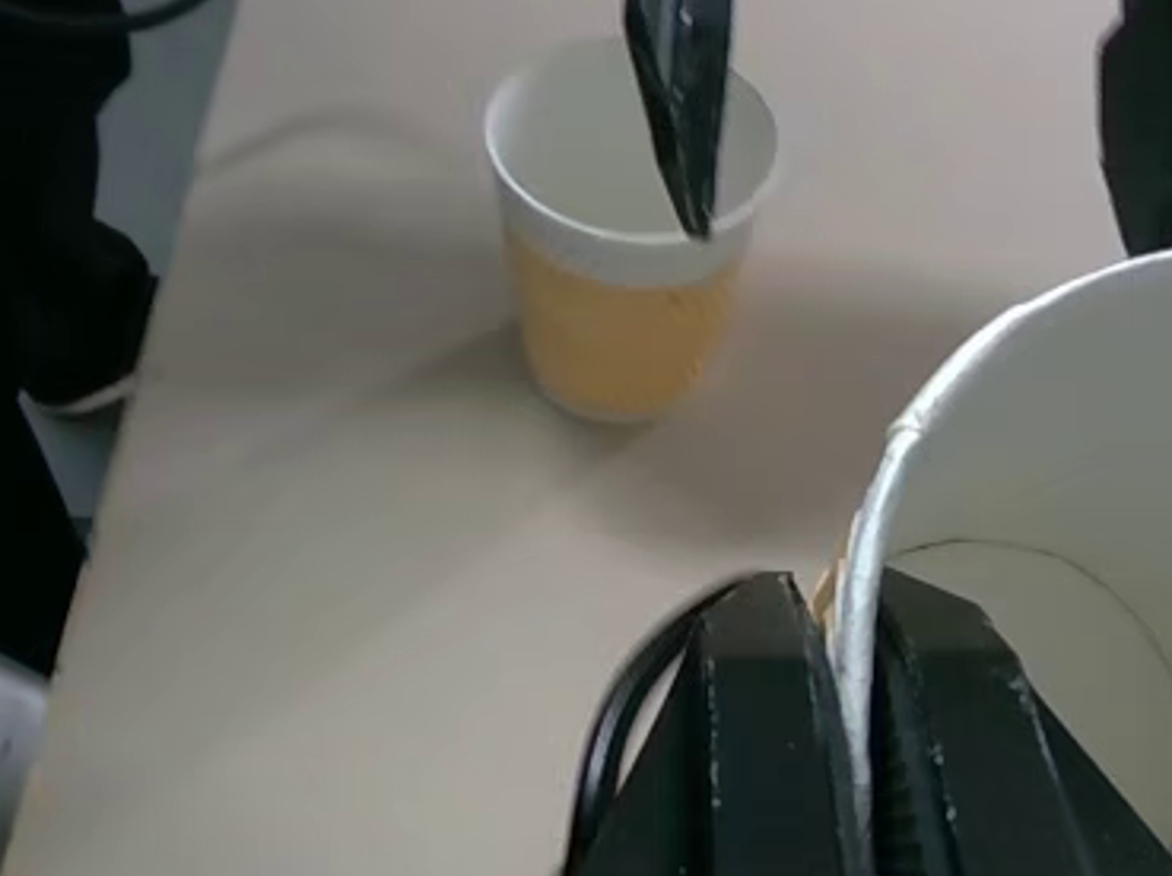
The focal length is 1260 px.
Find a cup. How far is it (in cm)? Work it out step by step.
Location: (627, 299)
Endpoints: (500, 195), (739, 272)
Span in pixels = sqrt((739 - 500)^2 + (272 - 195)^2) = 251 px
Physical span: about 6.1 cm
Distance from the camera = focal length * physical span / span in pixels = 1260 * 6.1 / 251 = 30.6 cm
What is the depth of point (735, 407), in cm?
36.4
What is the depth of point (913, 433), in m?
0.084
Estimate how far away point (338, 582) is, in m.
0.322
